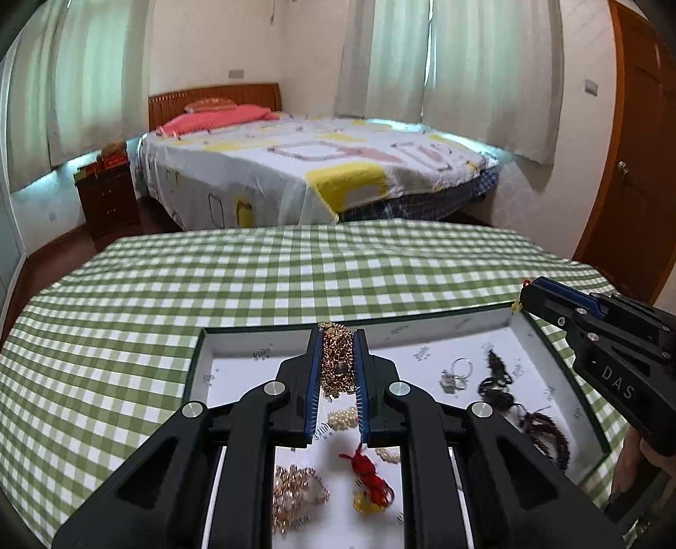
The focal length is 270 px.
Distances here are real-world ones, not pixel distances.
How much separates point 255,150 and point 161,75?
6.343ft

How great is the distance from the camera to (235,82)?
6.255 ft

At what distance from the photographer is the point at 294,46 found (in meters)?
1.864

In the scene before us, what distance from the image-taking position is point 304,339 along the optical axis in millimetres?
222

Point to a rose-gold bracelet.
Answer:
(294, 499)

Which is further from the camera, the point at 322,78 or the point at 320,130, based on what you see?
the point at 322,78

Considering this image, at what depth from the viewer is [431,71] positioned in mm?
1275

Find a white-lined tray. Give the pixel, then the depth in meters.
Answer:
(234, 338), 0.211 meters

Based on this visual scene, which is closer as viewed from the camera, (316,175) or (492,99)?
(316,175)

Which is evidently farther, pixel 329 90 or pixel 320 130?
pixel 329 90

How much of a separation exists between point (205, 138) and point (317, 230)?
3.297 feet

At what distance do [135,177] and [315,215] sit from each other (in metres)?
2.062

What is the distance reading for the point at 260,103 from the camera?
2159 millimetres

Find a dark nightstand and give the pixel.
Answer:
(107, 196)

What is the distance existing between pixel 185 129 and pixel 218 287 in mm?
1748

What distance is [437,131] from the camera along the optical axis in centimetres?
144.8

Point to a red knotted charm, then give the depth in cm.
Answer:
(370, 473), 13.8 cm

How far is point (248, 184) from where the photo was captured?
0.558 meters

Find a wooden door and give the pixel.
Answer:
(640,144)

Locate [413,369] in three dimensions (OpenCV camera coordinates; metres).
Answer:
(0.067, 0.085, 0.220)

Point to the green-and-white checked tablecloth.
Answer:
(294, 270)

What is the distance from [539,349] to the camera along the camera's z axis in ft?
0.693

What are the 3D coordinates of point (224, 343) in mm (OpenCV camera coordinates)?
(-99, 61, 213)
